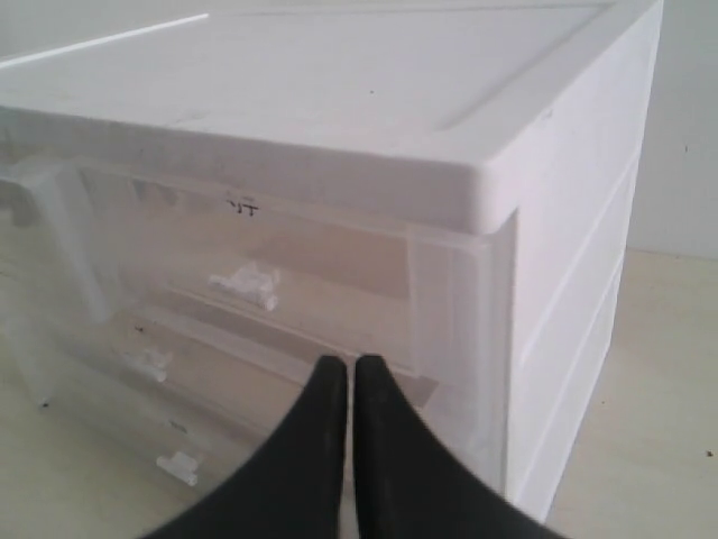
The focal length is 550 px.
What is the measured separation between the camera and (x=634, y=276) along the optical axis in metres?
0.490

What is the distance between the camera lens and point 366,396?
0.096 m

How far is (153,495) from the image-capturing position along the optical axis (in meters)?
0.339

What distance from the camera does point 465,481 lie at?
0.237 ft

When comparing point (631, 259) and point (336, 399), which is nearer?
point (336, 399)

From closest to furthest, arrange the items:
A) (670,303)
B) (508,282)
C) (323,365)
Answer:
(323,365) → (508,282) → (670,303)

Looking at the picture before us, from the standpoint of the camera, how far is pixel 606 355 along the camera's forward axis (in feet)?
1.316

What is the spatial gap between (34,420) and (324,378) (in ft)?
1.281

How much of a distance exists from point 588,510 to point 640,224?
29.8cm

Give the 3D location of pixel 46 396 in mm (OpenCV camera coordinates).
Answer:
(-230, 110, 413)

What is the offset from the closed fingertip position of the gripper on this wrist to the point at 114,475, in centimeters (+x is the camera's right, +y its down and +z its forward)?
(-15.3, 11.2, 23.4)

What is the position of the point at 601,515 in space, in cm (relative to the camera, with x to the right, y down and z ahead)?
(13.2, 14.4, 30.1)

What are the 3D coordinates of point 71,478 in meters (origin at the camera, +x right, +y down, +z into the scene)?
(-0.182, 0.147, 0.355)

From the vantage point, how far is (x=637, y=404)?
0.364 metres

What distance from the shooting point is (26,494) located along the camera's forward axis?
346 mm

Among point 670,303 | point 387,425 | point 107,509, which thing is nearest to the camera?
point 387,425

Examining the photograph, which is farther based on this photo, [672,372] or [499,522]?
[672,372]

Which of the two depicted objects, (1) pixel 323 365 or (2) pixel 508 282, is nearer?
(1) pixel 323 365

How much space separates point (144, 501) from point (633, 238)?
1.507ft

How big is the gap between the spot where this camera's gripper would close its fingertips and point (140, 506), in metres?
0.276

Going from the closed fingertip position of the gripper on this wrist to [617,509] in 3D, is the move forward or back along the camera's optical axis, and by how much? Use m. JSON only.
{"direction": "forward", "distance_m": 0.183}

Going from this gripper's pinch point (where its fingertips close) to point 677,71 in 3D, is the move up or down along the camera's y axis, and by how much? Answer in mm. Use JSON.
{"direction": "up", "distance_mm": 171}

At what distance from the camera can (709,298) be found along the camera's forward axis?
0.453 m

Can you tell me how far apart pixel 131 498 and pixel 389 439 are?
0.317 meters

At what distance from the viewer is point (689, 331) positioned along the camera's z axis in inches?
16.55

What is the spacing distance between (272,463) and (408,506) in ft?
0.067

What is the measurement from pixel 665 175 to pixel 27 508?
21.10 inches
